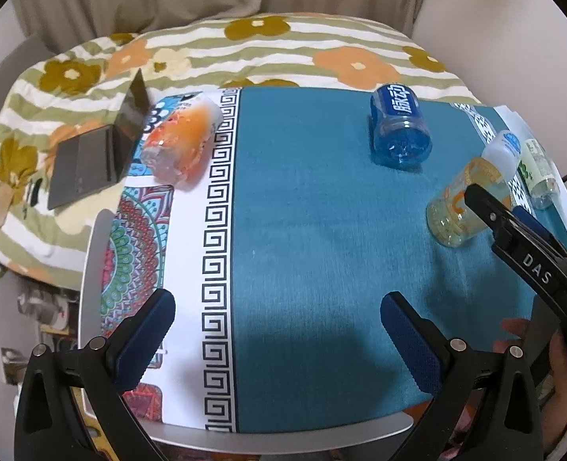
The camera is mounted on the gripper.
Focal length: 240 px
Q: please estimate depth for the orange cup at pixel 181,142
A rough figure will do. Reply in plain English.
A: I'd estimate 196 mm.
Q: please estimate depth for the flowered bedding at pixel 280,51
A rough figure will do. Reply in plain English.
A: I'd estimate 645 mm.
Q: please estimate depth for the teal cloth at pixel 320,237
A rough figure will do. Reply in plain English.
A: I'd estimate 217 mm.
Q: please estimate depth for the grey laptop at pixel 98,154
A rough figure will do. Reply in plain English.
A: I'd estimate 491 mm.
